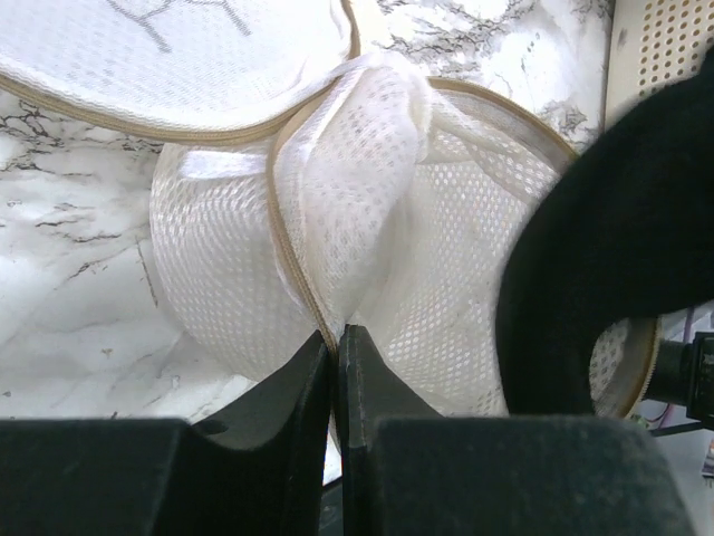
How far does the laundry bag at (241, 279) lie from the point of view of this shot, in centimetres? Just the number.
16.4
Please tell me the depth of the spot at pixel (233, 423) as seen from the camera. [centimetres] Just the number.
7.4
From the camera's point of view, how much farther is the spot at pixel (160, 294) than the spot at pixel (269, 384), in centimetres? Just the number.
12.1
